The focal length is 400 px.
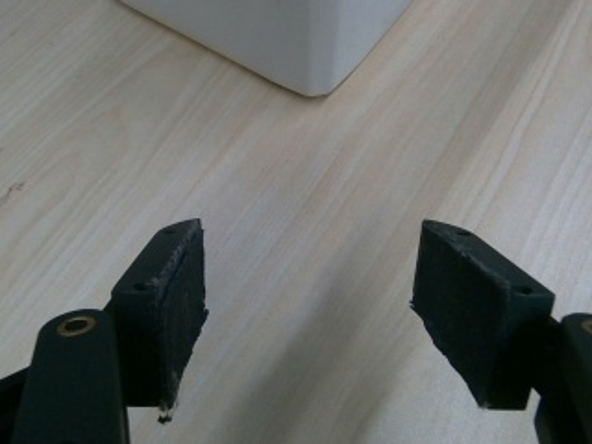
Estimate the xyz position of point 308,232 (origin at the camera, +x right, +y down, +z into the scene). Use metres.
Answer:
(0.005, 0.004, 0.171)

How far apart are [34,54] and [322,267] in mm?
199

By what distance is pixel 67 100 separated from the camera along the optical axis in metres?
0.202

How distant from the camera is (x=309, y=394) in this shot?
0.148 meters

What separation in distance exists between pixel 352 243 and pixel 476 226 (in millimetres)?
52

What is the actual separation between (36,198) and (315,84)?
0.140 m

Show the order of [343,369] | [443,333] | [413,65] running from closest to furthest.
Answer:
[443,333] < [343,369] < [413,65]

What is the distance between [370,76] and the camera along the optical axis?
20.0 centimetres

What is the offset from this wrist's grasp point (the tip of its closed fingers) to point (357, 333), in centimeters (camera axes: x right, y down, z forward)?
(2.0, 3.5, 4.2)

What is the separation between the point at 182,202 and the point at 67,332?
11.8 centimetres

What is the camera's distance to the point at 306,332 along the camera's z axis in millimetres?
156

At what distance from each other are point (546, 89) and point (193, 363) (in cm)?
20.1

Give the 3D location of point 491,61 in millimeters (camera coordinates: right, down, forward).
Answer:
(96, -79, 202)

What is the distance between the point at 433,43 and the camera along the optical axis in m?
0.207

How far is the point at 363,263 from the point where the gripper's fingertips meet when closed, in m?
0.058

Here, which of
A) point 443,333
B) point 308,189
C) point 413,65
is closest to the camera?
point 443,333

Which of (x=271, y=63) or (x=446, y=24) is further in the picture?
(x=446, y=24)

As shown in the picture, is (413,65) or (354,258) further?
(413,65)

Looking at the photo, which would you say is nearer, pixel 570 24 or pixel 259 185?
pixel 259 185

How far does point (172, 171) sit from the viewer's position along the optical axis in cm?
18.4

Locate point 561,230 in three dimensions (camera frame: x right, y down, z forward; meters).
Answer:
(0.108, 0.003, 0.169)

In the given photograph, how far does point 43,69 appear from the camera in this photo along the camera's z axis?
211mm

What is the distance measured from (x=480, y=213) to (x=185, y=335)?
0.136 meters

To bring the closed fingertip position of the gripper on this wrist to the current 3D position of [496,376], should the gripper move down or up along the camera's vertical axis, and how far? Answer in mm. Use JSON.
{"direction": "down", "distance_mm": 21}

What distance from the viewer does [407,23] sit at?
213 millimetres

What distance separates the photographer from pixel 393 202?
0.175 m

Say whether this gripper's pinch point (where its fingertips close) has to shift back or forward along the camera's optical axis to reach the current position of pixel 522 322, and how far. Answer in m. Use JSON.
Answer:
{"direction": "back", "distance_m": 0.041}
